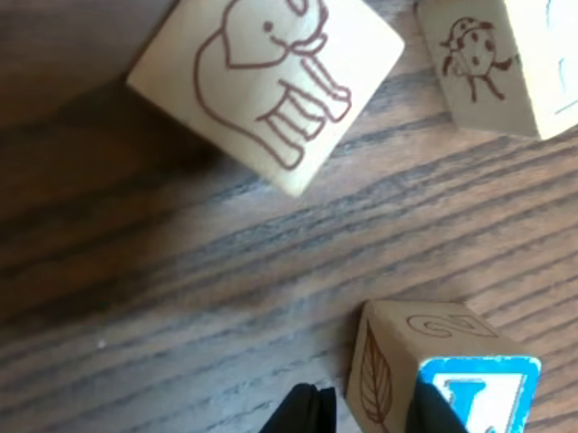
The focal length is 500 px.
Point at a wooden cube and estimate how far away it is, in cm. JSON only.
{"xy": [271, 55], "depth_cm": 7.1}
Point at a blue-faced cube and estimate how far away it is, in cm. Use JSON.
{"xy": [428, 341], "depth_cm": 10.5}
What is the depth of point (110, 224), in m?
0.10
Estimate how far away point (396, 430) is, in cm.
10.3
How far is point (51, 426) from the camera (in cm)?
10.4
